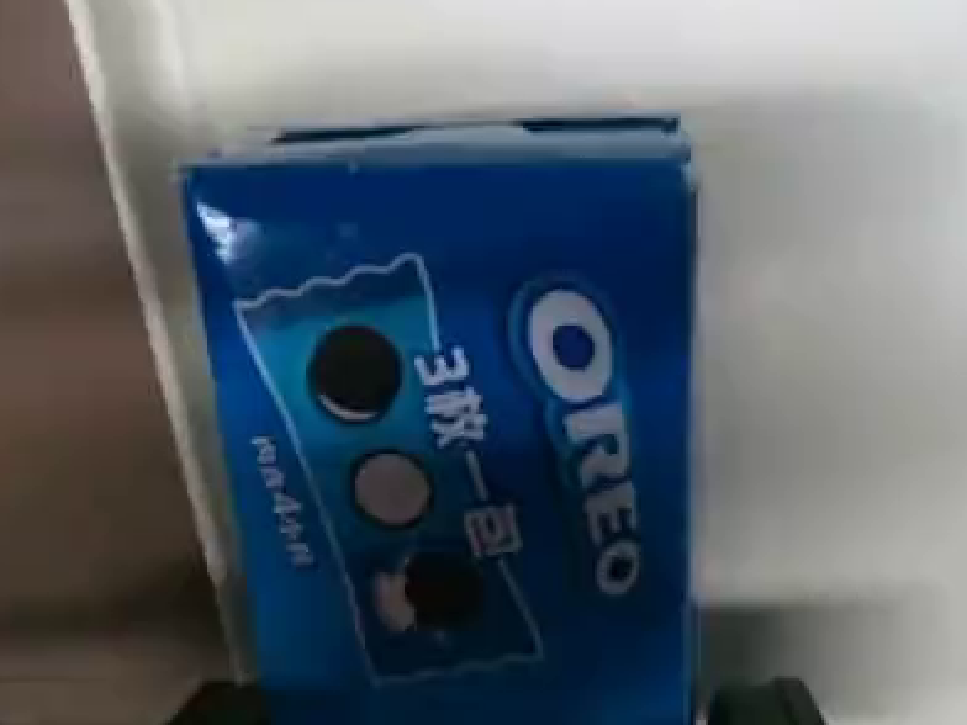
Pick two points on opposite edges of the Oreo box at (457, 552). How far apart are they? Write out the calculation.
True size ≈ 5.8 cm
Opposite edges: (242, 552), (687, 552)
Size in pixels = 687 - 242 = 445 px
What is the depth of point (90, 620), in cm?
20.2
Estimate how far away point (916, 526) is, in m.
0.18
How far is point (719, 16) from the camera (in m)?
0.15
